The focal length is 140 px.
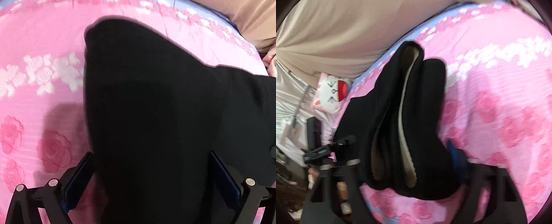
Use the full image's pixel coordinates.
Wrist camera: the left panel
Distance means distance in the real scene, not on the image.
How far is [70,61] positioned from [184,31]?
239 mm

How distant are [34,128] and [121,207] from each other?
0.10 m

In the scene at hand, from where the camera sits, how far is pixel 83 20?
18.3 cm

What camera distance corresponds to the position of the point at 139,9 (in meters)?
0.25

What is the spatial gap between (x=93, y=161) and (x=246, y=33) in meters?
0.69

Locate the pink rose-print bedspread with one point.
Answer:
(27, 103)

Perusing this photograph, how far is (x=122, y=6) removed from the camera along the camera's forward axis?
0.781 feet

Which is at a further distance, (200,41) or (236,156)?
(200,41)

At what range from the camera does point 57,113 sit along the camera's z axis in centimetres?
11.5

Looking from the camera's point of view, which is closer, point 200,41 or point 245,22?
point 200,41

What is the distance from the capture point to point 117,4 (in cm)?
23.7

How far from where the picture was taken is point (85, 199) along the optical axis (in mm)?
91

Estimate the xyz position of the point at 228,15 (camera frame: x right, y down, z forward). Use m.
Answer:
(0.362, -0.408, 0.374)

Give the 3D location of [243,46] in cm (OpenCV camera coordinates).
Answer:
(40.0, -26.1, 37.6)

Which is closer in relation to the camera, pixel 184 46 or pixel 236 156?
pixel 236 156

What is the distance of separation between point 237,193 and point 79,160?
0.12 meters

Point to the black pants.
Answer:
(161, 121)

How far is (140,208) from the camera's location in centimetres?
8.0

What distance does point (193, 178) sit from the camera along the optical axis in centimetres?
9.6
